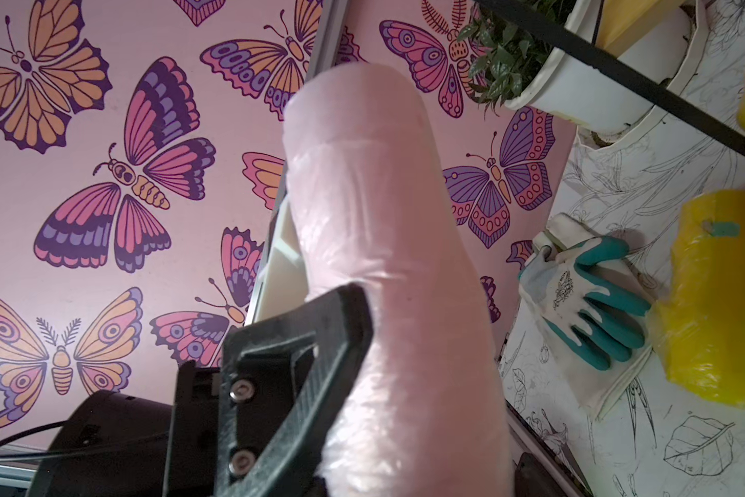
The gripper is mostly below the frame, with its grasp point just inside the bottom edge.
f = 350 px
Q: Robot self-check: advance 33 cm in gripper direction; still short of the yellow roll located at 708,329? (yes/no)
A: No.
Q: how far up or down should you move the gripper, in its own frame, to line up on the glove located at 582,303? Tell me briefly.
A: Go 8.7 cm down.
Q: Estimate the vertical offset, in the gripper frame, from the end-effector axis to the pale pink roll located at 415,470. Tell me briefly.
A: It's 2.6 cm up.
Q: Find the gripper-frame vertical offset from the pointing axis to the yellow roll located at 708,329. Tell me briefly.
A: The gripper should go 3.5 cm down.
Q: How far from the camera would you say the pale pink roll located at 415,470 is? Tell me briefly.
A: I'd estimate 7.1 cm.
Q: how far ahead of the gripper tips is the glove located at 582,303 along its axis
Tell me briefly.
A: 26.9 cm along the approach axis.
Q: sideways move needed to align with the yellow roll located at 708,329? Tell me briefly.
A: Just about 19.0 cm to the right.
